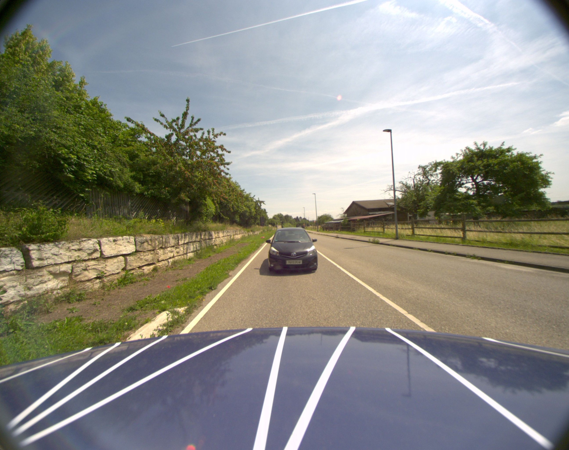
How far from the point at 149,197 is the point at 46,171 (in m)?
4.34

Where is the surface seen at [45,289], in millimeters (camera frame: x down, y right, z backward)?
(1245, -4801, -4004)

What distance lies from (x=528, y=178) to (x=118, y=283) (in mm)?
26483

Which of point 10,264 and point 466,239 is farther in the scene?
point 466,239

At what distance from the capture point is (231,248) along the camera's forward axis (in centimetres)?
1624

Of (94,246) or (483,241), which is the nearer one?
(94,246)

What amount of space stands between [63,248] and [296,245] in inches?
240

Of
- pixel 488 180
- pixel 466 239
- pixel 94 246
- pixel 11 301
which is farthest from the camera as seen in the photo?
pixel 488 180

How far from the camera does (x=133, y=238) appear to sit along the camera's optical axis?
6735 millimetres

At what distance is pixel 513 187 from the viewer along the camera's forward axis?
1790 centimetres

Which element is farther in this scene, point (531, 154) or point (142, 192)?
point (531, 154)

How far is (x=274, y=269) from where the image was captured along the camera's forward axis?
6274 millimetres

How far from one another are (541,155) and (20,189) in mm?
29566

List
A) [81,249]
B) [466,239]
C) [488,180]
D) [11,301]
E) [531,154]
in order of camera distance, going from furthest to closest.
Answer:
1. [488,180]
2. [531,154]
3. [466,239]
4. [81,249]
5. [11,301]

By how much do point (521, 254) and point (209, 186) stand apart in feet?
47.2

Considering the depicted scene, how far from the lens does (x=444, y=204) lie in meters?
19.8

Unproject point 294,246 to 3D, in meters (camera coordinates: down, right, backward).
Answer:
(0.66, 0.32, -6.96)

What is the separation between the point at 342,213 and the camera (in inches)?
2792

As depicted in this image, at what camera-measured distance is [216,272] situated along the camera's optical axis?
7166 mm

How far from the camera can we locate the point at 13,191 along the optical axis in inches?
201

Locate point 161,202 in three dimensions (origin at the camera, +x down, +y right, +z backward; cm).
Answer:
(-135, -670, -1076)

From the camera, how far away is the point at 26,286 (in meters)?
3.66

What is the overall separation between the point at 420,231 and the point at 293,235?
11857mm
